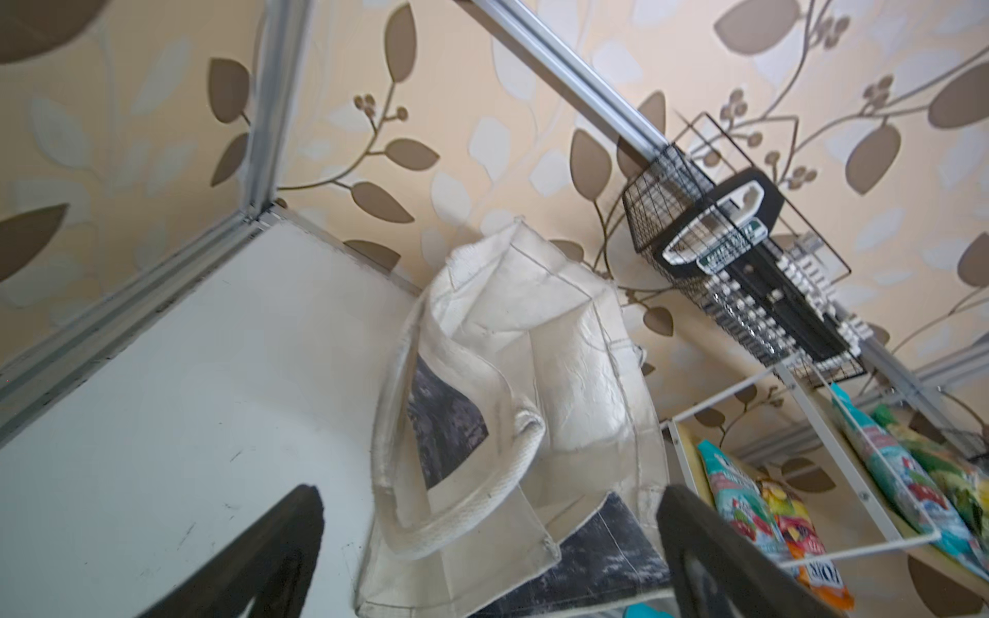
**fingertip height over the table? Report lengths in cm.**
34.1

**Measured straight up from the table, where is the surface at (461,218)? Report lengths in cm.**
15.3

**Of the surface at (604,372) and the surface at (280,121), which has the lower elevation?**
surface at (280,121)

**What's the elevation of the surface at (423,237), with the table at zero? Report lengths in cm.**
8.1

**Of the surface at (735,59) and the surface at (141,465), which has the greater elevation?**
surface at (735,59)

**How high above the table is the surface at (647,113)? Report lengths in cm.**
42.6

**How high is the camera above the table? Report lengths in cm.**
42.6

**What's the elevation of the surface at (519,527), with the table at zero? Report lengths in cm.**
23.6

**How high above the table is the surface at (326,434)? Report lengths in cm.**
0.0

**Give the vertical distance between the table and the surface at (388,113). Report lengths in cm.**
22.1

